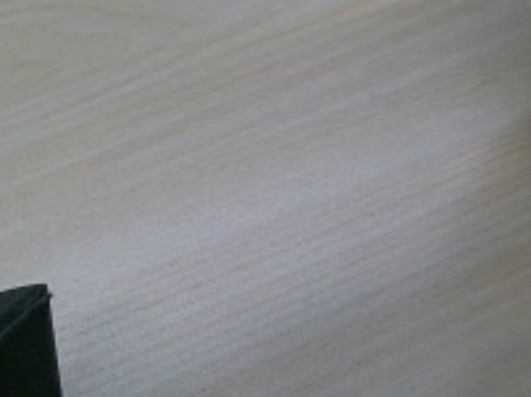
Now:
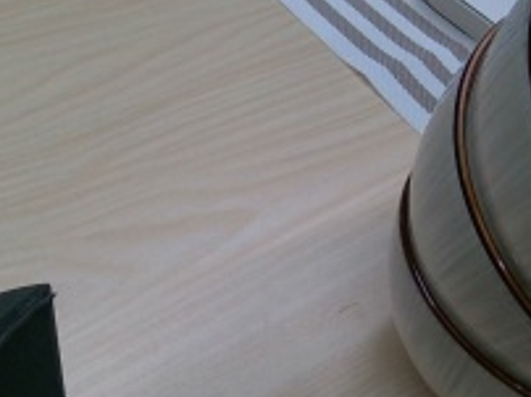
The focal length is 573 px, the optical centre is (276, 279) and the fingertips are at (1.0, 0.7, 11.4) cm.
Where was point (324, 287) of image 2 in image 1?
[455, 56]
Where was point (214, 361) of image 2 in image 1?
[298, 135]
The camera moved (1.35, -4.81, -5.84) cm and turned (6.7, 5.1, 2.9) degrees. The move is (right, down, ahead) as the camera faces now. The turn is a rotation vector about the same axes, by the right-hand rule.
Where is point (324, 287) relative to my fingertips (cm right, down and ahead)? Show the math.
Same point in image 1: (455, 56)
Lens distortion: small
Without the rotation = (455, 56) rotated by (-6.7, -5.1, -2.9) degrees = (386, 127)
Shift in y = 127 − 287 = -160 px
Pixels from centre = 127 − 279 = -152 px
Depth = (focal length × move down − pixels from centre × move ahead) / shift = (573 × (-4.81) − (-152) × (-5.84)) / (-160) = (-2756.13 − 887.68) / (-160) = -3643.81 / (-160) = 22.8 cm
Right of the camera = (x − centre x) × depth / focal length = (324 − 276) × 22.8 / 573 = 1.9 cm
Down from the camera = (y − centre y) × depth / focal length = (287 − 279) × 22.8 / 573 = 0.3 cm
Offset = (right, down, depth) − fingertips = (1.9, 0.3, 22.8) − (1.0, 0.7, 11.4) = (0.9, -0.4, 11.4) cm
Between the fingers? no
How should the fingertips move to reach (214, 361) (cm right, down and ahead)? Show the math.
Same point in image 1: (298, 135)
Lens distortion: small
Without the rotation = (298, 135) rotated by (-6.7, -5.1, -2.9) degrees = (242, 205)
Shift in y = 205 − 361 = -156 px
Pixels from centre = 205 − 279 = -74 px
Depth = (focal length × move down − pixels from centre × move ahead) / shift = (573 × (-4.81) − (-74) × (-5.84)) / (-156) = (-2756.13 − 432.16) / (-156) = -3188.29 / (-156) = 20.4 cm
Right of the camera = (x − centre x) × depth / focal length = (214 − 276) × 20.4 / 573 = -2.2 cm
Down from the camera = (y − centre y) × depth / focal length = (361 − 279) × 20.4 / 573 = 2.9 cm
Offset = (right, down, depth) − fingertips = (-2.2, 2.9, 20.4) − (1.0, 0.7, 11.4) = (-3.2, 2.2, 9.0) cm
Between the fingers? no
